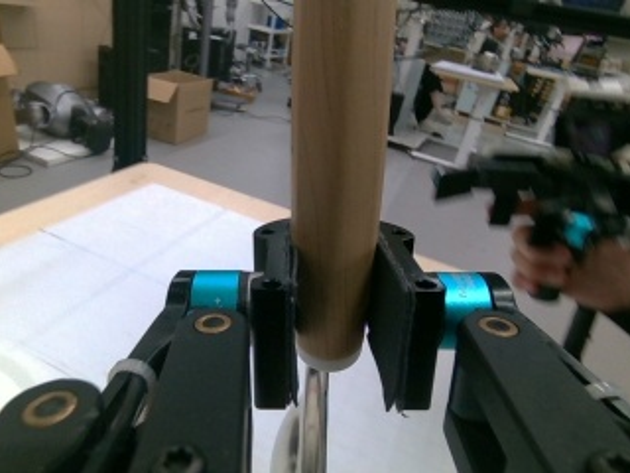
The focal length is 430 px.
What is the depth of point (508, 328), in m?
0.072
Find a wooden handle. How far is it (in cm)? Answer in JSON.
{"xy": [343, 28], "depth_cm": 7.7}
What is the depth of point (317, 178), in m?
0.089
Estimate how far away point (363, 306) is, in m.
0.102
